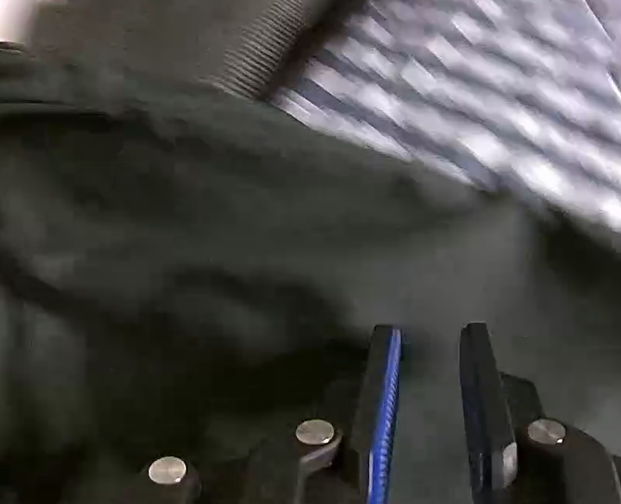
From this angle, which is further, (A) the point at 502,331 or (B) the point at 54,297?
(B) the point at 54,297

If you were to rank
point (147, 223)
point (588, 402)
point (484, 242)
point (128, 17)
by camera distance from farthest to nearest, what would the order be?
point (128, 17), point (147, 223), point (484, 242), point (588, 402)

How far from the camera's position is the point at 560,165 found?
15.9cm

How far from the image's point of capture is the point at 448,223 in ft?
0.521

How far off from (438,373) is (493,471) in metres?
0.072

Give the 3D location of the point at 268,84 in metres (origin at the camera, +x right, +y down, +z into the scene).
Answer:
(-0.022, -0.079, 0.221)

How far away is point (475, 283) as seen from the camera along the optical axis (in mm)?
148

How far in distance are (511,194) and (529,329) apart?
5.1 cm

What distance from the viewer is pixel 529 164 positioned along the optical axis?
6.46 inches

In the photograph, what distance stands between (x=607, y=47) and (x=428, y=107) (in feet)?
0.310

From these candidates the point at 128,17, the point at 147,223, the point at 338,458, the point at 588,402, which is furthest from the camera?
the point at 128,17

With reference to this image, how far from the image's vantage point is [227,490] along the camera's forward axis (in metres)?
0.072

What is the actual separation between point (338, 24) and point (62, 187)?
0.163 metres

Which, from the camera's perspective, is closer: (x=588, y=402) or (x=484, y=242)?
(x=588, y=402)

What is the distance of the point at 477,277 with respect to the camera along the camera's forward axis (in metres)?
0.149

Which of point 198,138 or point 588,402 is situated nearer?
point 588,402

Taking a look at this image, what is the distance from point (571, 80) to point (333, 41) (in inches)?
4.88

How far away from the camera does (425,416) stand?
13.3cm

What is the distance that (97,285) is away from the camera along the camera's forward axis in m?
0.175

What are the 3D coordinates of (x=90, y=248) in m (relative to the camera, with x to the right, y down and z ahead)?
(-0.091, 0.001, 0.181)

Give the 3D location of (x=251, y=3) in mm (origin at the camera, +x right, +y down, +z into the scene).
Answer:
(-33, -117, 206)

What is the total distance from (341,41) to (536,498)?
22.8cm

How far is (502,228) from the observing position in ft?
0.504
